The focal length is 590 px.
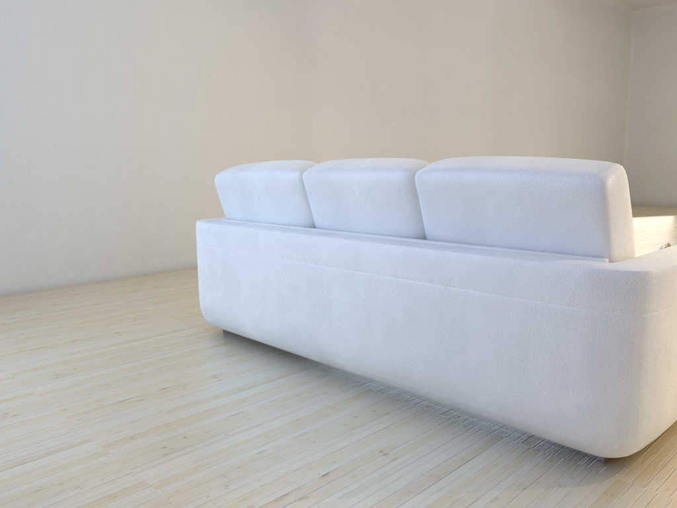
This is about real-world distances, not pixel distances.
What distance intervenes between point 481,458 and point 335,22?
4966 mm

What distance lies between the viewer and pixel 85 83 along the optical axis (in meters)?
4.14

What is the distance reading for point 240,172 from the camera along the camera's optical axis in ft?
8.75

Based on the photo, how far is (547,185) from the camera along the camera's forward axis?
1633mm

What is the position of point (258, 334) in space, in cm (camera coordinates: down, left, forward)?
(36, 35, 260)

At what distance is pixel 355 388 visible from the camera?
7.27ft

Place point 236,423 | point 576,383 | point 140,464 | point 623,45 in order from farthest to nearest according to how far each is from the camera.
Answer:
point 623,45, point 236,423, point 140,464, point 576,383

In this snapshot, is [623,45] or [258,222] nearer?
[258,222]

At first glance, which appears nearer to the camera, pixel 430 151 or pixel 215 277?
pixel 215 277

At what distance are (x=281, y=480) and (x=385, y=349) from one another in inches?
24.7

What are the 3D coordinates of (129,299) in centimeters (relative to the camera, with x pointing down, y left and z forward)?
(29, 133, 375)

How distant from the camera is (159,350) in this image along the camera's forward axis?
8.84 ft

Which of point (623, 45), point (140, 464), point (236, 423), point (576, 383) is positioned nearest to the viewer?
point (576, 383)

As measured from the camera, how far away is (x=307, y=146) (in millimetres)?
5637

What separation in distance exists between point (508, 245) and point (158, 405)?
1320mm

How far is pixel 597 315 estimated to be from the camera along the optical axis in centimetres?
150

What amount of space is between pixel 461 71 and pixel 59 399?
6.38 metres

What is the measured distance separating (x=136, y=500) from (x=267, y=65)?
438cm

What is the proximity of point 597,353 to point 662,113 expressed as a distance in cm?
1094

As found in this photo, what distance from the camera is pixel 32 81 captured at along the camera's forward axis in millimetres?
3897

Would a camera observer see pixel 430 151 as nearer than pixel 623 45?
Yes

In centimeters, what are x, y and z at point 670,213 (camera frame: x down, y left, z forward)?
(-65, -534, 944)

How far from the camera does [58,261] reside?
413cm
